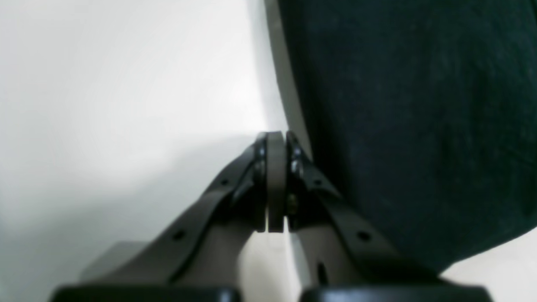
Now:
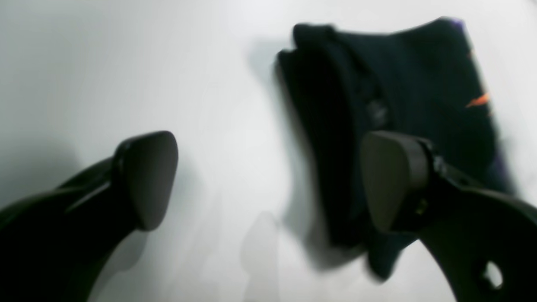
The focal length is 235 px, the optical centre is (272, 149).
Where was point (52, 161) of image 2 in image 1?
out of view
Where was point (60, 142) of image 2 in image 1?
out of view
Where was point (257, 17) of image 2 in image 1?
out of view
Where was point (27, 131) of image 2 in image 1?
out of view
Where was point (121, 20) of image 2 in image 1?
out of view
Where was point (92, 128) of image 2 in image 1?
out of view
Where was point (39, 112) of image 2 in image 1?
out of view
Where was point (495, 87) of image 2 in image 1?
out of view
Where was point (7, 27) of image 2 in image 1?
out of view
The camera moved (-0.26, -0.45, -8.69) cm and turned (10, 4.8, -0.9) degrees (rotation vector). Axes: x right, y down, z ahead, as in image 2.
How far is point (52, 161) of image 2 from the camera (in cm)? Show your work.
Same point in image 1: out of view, so can't triangulate
Depth ~ 16.5 cm
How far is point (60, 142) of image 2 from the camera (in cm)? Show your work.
Same point in image 1: out of view, so can't triangulate
Depth ~ 16.9 cm
